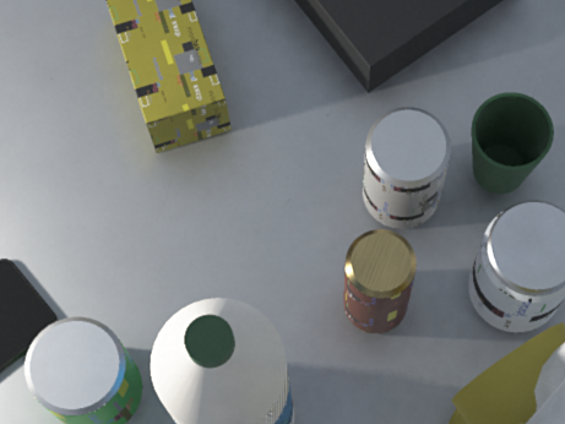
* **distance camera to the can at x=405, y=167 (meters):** 1.104
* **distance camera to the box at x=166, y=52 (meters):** 1.189
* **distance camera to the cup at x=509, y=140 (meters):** 1.220
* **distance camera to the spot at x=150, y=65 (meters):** 1.186
